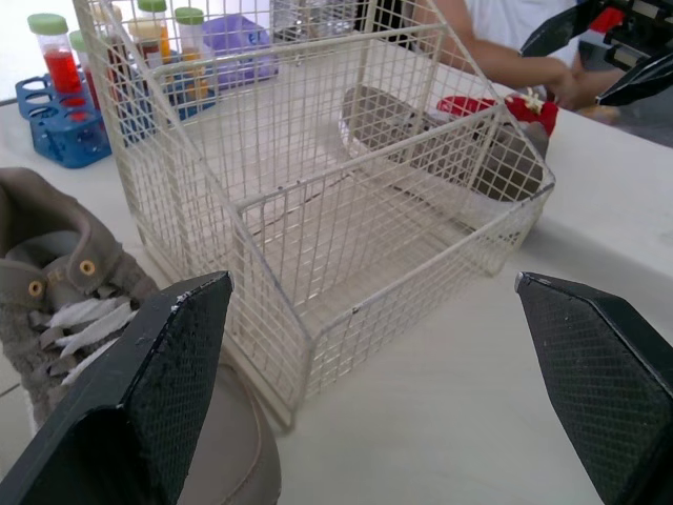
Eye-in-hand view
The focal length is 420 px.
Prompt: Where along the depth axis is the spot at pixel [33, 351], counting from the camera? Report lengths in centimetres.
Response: 21.5 cm.

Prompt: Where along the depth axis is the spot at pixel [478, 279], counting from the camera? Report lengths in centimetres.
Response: 38.3 cm.

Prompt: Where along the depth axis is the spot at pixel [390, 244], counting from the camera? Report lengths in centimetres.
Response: 40.5 cm.

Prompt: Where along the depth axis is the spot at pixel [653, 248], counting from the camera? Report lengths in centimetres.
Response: 45.6 cm.

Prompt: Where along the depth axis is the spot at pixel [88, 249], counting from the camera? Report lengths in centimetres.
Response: 24.8 cm.

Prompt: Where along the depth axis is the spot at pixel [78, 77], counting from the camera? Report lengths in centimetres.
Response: 43.9 cm.

